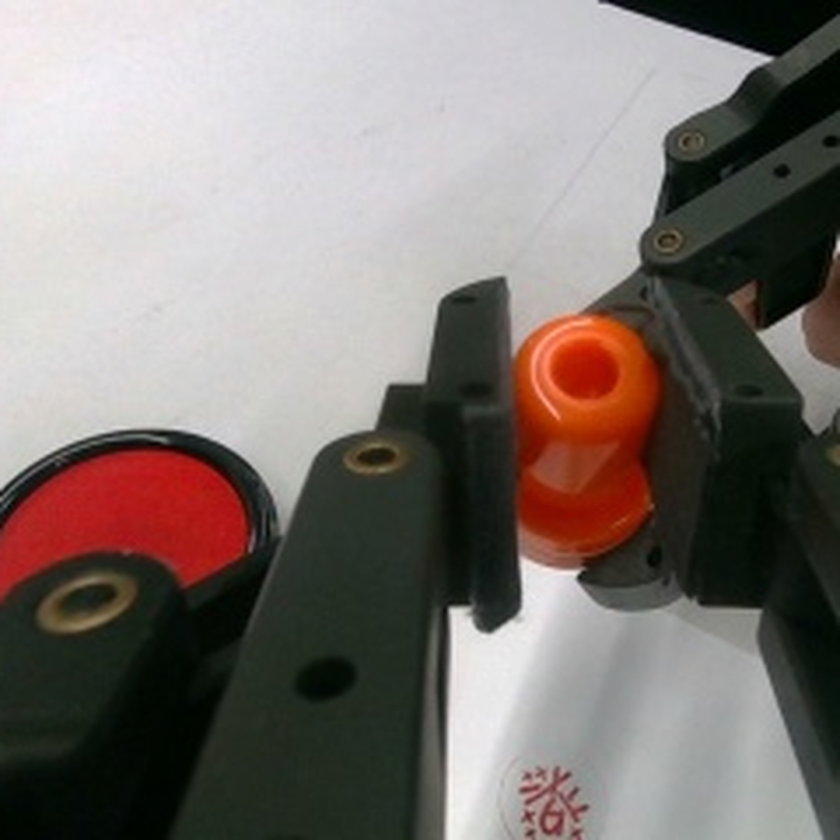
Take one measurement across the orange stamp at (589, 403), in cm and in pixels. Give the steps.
Actual size ≈ 3.4 cm
Edge pixels: (589, 316), (589, 561)
Size in pixels = 561 - 316 = 245 px
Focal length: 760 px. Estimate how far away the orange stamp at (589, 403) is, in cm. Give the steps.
Depth = focal length × actual size / size in pixels = 760 × 3.4 / 245 = 10.5 cm
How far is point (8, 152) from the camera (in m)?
0.273
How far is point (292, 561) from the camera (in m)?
0.062
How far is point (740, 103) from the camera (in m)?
0.139
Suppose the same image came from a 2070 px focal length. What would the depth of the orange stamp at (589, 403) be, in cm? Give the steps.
Depth = focal length × actual size / size in pixels = 2070 × 3.4 / 245 = 28.7 cm
